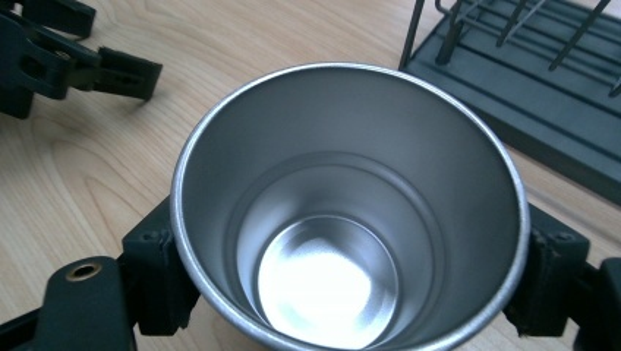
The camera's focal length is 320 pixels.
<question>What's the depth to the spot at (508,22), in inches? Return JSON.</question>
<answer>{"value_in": 7.0}</answer>
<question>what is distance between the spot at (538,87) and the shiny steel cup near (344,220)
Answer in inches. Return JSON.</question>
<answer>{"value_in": 5.7}</answer>
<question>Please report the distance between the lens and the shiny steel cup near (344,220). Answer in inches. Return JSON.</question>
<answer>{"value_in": 5.3}</answer>
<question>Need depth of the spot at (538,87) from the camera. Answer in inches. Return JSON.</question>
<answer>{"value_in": 7.2}</answer>
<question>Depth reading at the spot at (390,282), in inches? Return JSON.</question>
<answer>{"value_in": 4.7}</answer>
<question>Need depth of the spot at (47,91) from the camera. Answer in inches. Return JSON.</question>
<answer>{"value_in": 5.7}</answer>
